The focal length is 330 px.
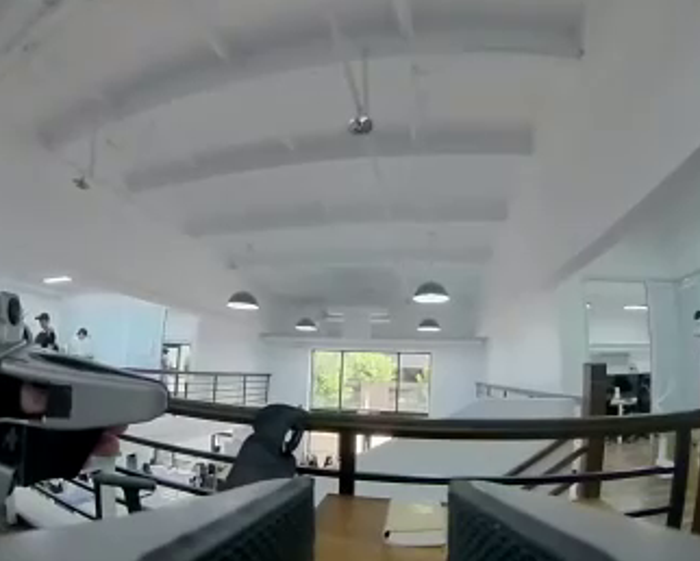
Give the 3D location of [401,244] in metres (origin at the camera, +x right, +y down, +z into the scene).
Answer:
(0.889, -0.637, 5.718)

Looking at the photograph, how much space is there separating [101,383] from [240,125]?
3931mm

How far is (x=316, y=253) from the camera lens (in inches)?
229.37

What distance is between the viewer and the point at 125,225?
5.177 meters

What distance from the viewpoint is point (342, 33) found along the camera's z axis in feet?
7.621

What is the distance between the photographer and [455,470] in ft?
7.305

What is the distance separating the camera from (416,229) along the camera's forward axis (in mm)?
5340

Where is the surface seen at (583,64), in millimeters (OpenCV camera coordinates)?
(1722, -1707, 1941)

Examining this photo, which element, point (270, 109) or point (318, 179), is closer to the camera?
point (270, 109)

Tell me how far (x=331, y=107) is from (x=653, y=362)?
4611 millimetres

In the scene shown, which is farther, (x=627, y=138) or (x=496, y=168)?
(x=496, y=168)

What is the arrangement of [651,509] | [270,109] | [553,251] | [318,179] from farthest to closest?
[318,179]
[270,109]
[553,251]
[651,509]

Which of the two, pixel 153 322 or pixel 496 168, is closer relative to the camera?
pixel 496 168

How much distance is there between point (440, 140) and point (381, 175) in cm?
94.5

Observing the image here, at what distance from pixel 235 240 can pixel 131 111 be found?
316.5cm

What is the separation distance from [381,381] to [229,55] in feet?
17.491

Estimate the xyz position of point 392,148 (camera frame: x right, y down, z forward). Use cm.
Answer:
(46.8, -152.2, 366.7)

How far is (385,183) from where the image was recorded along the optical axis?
443.2 cm

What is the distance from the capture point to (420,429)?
1086 millimetres

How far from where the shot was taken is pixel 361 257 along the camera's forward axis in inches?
227.82

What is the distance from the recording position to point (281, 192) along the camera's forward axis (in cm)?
472.3

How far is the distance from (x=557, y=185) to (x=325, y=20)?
242.8 centimetres

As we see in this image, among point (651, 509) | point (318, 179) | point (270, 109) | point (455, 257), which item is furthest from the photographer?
point (455, 257)
